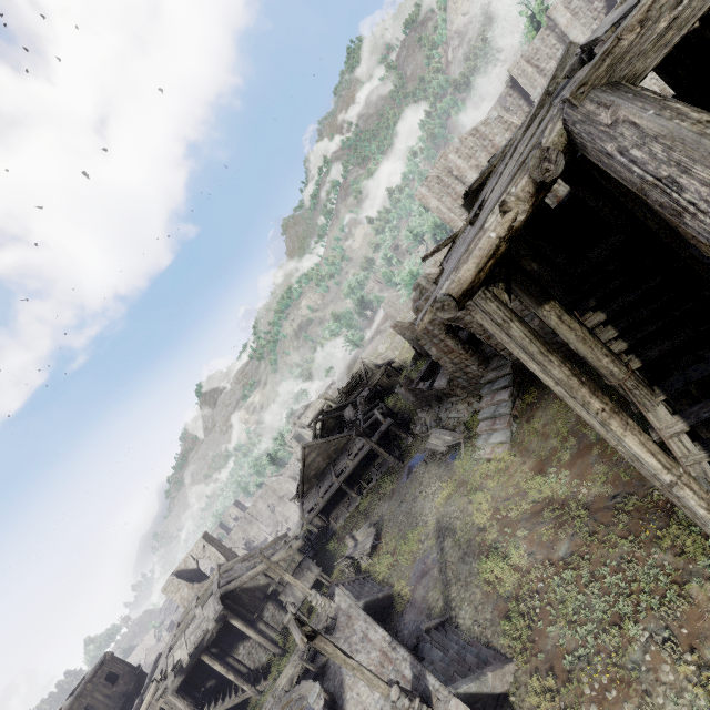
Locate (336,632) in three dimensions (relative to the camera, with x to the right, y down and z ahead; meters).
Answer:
(-0.86, 13.04, 16.66)

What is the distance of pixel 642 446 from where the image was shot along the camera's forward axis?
4.73m

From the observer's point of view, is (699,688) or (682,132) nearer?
(682,132)

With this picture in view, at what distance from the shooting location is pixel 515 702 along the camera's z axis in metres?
9.77

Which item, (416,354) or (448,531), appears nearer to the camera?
(448,531)

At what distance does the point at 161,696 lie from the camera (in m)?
20.4

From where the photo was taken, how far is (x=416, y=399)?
2938 cm

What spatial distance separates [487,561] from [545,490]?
12.3 ft

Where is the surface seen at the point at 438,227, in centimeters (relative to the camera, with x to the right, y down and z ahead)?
(1858, -2818, 7875)

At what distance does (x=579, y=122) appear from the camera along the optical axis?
3.17 m

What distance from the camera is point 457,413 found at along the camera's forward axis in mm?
24828

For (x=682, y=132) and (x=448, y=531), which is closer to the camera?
(x=682, y=132)

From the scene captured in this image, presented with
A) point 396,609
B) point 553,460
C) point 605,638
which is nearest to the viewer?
point 605,638

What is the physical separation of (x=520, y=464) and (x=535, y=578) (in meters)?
6.00

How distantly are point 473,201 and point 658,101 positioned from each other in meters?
5.69

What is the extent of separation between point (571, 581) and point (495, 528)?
4245 mm

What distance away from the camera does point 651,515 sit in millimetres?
10281

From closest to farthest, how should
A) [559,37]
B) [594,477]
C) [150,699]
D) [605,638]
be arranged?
[605,638]
[594,477]
[150,699]
[559,37]

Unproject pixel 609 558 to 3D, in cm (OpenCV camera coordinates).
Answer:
(736, 588, 1026)

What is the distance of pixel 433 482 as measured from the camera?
22.1m

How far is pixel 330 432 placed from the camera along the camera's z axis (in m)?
46.8

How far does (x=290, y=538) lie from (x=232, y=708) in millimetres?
10344

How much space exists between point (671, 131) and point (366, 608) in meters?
19.9
